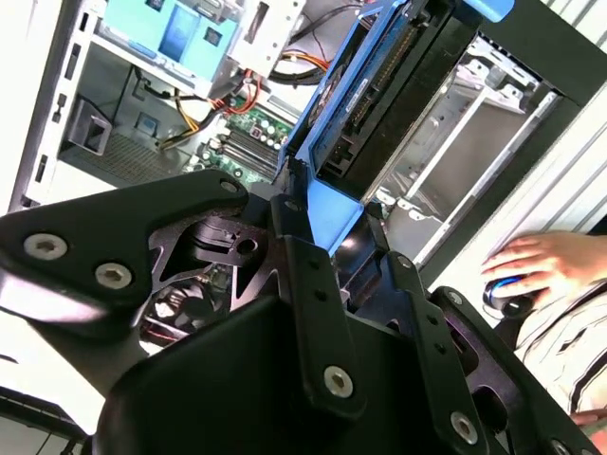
If I drew a straight line from the disk near (365, 89) to the spot at pixel (419, 367), how long would it be in millimetres? No need to be exact. Write numbers in words. Answer: ninety-six millimetres
The spot at pixel (436, 237) or the disk near (365, 89): which one is nearer the camera? Answer: the disk near (365, 89)
Determine whether the spot at pixel (18, 274) is positioned farther from the camera than the spot at pixel (481, 48). Write 1 for yes and 0 for no. Answer: 0
